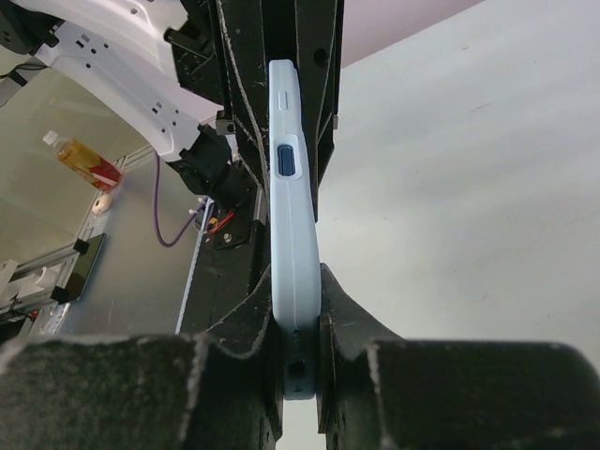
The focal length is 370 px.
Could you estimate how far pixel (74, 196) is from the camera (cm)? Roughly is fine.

approx. 106cm

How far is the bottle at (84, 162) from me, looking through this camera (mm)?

approx. 877mm

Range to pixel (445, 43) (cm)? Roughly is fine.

approx. 59cm

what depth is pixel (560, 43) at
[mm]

approx. 471mm

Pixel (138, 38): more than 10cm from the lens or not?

yes

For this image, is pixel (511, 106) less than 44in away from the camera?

yes

